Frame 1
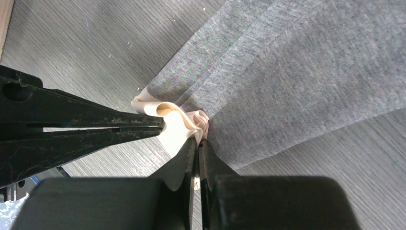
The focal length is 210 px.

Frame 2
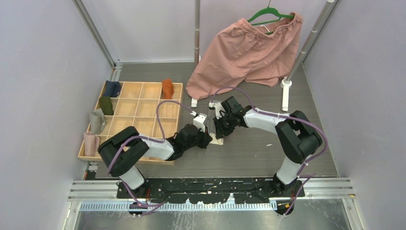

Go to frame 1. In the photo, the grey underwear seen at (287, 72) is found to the right of the gripper.
